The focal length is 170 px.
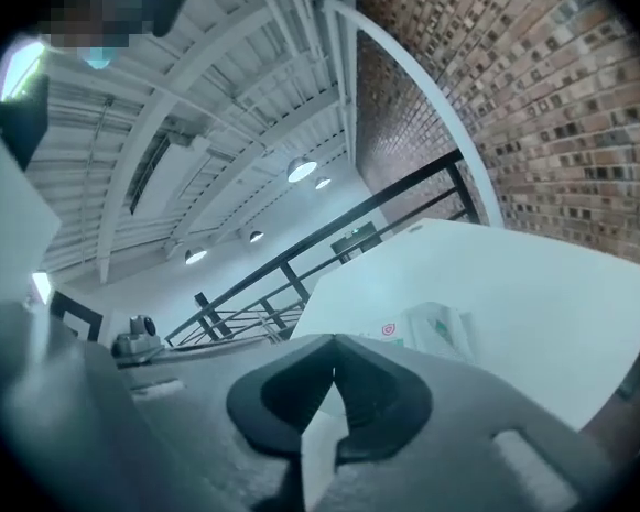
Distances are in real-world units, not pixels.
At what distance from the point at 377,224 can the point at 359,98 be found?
4735 millimetres

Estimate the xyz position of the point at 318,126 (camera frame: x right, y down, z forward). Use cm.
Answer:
(-7.2, -295.1, 318.7)

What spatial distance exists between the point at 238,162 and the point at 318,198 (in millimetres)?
2985

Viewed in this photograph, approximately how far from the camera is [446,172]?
117.6 cm

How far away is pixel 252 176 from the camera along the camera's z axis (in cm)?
379.8

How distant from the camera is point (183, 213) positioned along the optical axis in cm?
317.4

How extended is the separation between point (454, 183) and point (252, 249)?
6.107 m

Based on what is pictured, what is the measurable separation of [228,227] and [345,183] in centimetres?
408.7

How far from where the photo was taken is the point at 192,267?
4230mm

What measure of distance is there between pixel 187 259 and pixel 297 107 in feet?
11.986

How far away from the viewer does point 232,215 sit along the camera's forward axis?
5018 mm

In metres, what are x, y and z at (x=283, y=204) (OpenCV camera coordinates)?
(-1.247, -1.744, 5.453)

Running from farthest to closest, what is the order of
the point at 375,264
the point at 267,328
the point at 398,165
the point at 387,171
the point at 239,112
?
the point at 387,171 → the point at 398,165 → the point at 239,112 → the point at 267,328 → the point at 375,264

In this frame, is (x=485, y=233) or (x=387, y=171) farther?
(x=387, y=171)

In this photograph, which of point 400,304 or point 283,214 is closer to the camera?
point 400,304

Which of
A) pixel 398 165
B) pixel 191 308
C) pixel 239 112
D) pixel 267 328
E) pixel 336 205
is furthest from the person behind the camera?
pixel 336 205

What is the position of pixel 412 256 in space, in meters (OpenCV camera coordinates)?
(0.279, 0.002, 0.459)

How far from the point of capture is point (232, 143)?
7.695 feet

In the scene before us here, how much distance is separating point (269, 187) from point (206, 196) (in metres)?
2.079

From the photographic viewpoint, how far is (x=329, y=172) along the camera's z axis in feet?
16.614

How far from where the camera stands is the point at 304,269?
6.092m

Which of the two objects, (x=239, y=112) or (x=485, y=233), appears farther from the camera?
(x=239, y=112)

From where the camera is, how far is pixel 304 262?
6067 millimetres
